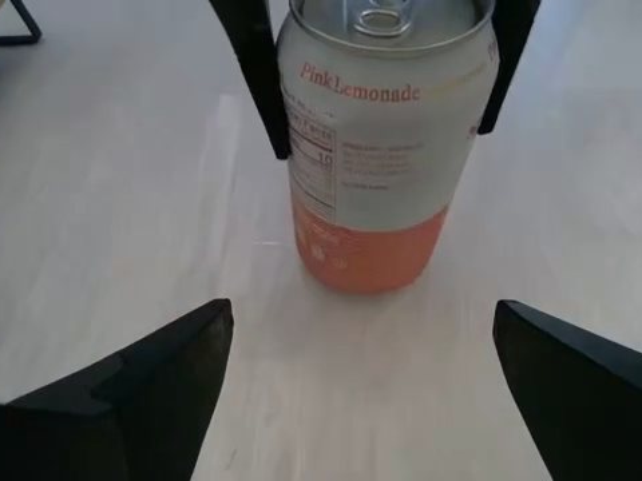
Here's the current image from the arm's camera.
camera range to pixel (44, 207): 23.9 cm
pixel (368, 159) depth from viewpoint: 12.8 cm
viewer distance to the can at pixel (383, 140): 12.2 cm
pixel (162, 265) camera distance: 21.7 cm
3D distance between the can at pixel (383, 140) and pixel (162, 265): 14.2 cm
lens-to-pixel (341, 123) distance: 12.0 cm
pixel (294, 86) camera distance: 12.2 cm
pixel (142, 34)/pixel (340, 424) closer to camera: pixel (340, 424)
